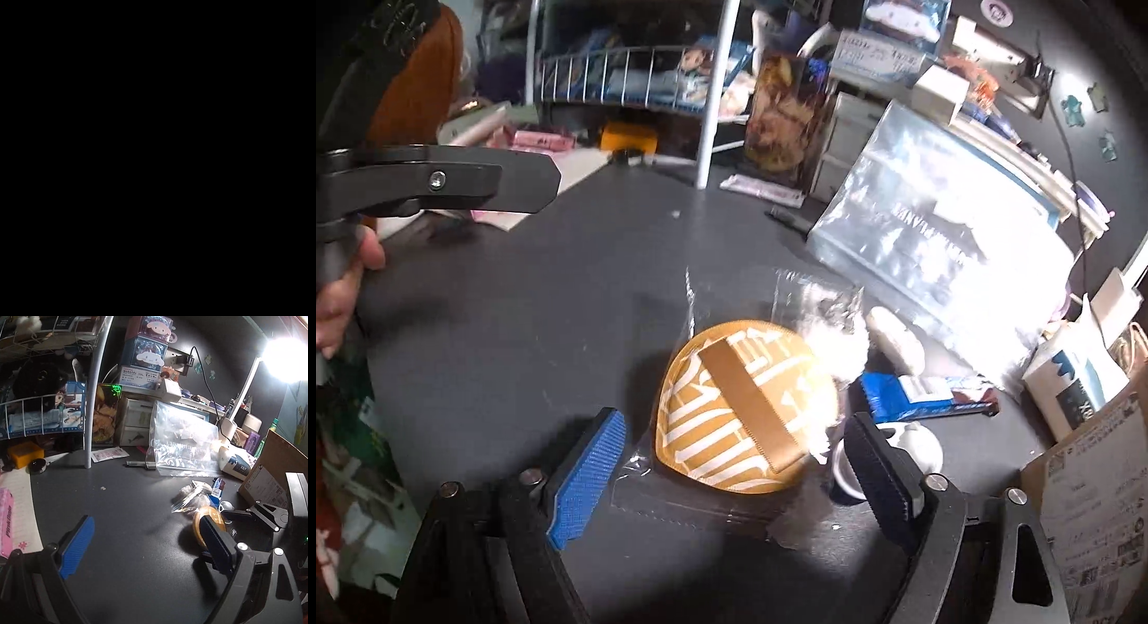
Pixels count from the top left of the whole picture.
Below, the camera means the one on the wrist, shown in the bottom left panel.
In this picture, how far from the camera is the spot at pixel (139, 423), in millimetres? 348 millimetres, roughly.
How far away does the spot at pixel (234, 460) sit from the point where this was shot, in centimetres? Roughly 35.6 centimetres from the viewpoint.
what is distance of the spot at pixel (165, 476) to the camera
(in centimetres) The depth is 30.7 centimetres.
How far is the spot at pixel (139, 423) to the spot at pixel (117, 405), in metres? ~0.072 metres
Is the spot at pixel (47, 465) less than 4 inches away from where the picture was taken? No
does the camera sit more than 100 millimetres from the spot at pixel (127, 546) Yes
